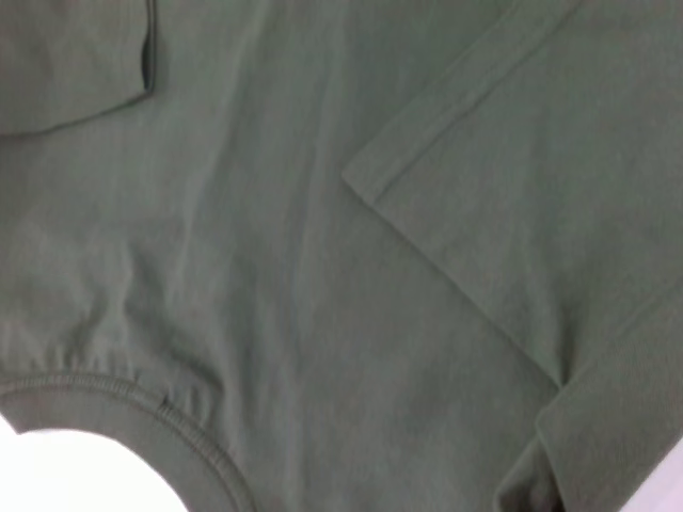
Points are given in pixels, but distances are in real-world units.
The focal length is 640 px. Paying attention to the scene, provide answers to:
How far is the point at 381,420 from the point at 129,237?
0.507 feet

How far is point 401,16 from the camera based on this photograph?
10.68 inches

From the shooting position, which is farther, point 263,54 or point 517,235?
point 263,54

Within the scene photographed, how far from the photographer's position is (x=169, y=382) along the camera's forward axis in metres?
0.282

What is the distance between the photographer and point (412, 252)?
24.8 centimetres

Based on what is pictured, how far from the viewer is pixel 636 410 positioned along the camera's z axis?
205mm

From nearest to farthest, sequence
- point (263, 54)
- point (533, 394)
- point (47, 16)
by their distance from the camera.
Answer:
point (533, 394) → point (263, 54) → point (47, 16)

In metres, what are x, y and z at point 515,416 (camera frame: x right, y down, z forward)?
(0.057, 0.054, 0.221)

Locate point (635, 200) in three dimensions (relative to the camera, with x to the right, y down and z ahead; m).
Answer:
(0.096, -0.019, 0.217)

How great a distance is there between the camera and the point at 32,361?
314 mm

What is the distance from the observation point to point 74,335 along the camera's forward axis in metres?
0.310

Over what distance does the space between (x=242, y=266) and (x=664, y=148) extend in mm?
168

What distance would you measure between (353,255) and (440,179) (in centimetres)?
4.5

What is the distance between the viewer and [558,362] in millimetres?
218

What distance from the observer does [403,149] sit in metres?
0.257

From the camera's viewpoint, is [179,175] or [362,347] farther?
[179,175]

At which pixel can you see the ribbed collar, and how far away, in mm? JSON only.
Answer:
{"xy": [160, 411], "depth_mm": 277}

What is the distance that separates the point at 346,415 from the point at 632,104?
0.151 meters
